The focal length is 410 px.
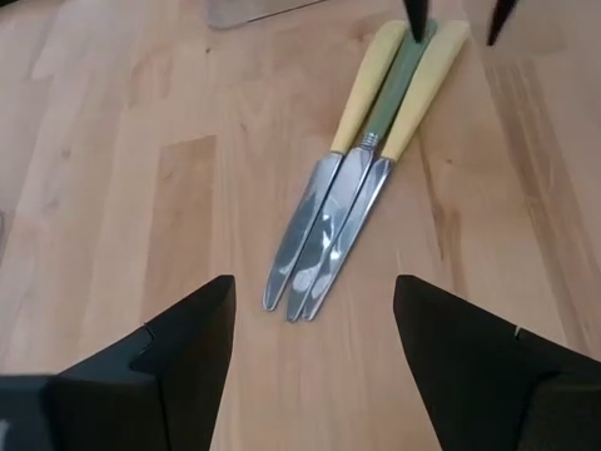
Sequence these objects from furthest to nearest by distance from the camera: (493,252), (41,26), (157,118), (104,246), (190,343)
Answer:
(41,26) → (157,118) → (104,246) → (493,252) → (190,343)

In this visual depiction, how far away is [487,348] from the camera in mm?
69

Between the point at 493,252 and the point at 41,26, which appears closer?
the point at 493,252

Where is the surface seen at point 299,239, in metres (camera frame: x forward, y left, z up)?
(0.249, 0.001, -0.009)

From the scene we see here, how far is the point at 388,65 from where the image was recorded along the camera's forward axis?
0.284 metres

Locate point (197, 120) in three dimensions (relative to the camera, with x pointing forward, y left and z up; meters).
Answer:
(0.320, 0.083, 0.083)

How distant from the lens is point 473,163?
0.787ft

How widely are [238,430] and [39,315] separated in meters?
0.178

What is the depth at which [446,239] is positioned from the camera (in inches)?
8.87

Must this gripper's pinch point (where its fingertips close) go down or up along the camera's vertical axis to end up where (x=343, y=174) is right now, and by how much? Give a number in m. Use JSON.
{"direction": "up", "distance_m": 0.052}

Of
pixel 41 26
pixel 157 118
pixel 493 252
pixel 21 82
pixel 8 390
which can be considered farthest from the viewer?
pixel 41 26

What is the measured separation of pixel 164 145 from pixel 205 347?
27.4 cm

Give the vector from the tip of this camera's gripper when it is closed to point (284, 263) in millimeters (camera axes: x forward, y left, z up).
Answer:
(135, 14, -3)

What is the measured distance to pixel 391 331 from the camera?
213 mm

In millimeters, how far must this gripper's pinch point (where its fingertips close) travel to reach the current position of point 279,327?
128

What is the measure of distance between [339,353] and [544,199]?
13.5cm

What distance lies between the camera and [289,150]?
28.1 cm

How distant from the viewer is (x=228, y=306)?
0.091 meters

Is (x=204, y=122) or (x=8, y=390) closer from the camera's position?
(x=8, y=390)

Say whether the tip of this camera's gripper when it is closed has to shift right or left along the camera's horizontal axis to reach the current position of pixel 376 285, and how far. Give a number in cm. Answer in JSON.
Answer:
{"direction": "right", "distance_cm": 3.7}

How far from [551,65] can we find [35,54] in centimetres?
49.2

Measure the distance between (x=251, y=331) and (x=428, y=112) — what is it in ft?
0.577

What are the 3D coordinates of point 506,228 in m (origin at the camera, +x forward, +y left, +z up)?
(0.219, -0.108, -0.002)

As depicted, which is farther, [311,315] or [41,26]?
[41,26]

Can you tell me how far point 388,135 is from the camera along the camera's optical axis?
265 millimetres

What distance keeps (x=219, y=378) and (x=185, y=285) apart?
0.596 feet

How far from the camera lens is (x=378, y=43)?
0.291 meters
